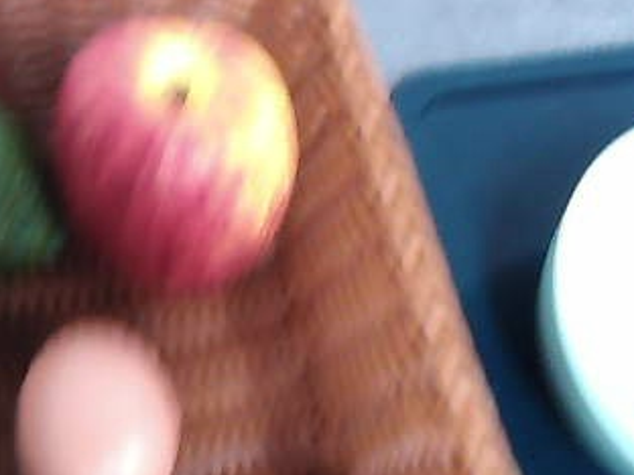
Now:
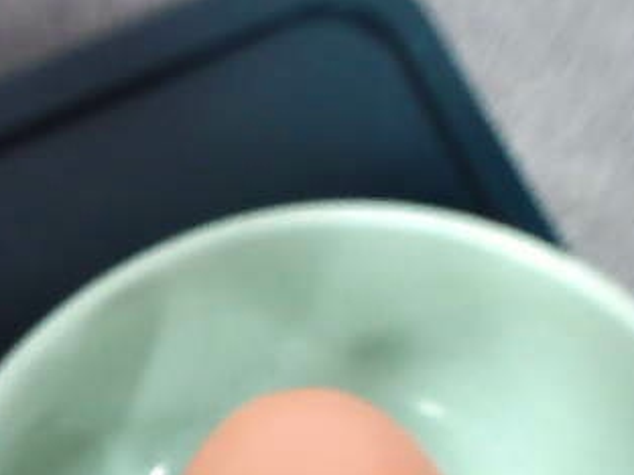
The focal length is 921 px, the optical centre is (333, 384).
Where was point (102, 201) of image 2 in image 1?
[572, 126]
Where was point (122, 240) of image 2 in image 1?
[579, 147]
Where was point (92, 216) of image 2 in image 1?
[566, 132]
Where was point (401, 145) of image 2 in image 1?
out of view
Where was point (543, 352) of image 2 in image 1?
out of view
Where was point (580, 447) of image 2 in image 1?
out of view
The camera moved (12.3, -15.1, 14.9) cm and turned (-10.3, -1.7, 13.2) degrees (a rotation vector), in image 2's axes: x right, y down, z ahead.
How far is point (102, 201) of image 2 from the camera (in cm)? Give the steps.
Same point in image 1: (572, 126)
Lens distortion: small
Corrected for the turn = (572, 126) rotated by (10.3, 1.7, -13.2) degrees = (530, -123)
Parallax in x = 530 − 102 = 428 px
Pixels from centre = 530 − 333 = 197 px
Depth = (focal length × move right − pixels from centre × move ahead) / parallax = (921 × 12.3 − 197 × 14.9) / 428 = (11328.3 − 2935.3) / 428 = 8393 / 428 = 19.6 cm
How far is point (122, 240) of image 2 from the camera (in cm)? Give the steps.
Same point in image 1: (579, 147)
Lens distortion: small
Corrected for the turn = (579, 147) rotated by (10.3, 1.7, -13.2) degrees = (541, -101)
Parallax in x = 541 − 122 = 419 px
Pixels from centre = 541 − 333 = 208 px
Depth = (focal length × move right − pixels from centre × move ahead) / parallax = (921 × 12.3 − 208 × 14.9) / 419 = (11328.3 − 3099.2) / 419 = 8229.1 / 419 = 19.6 cm
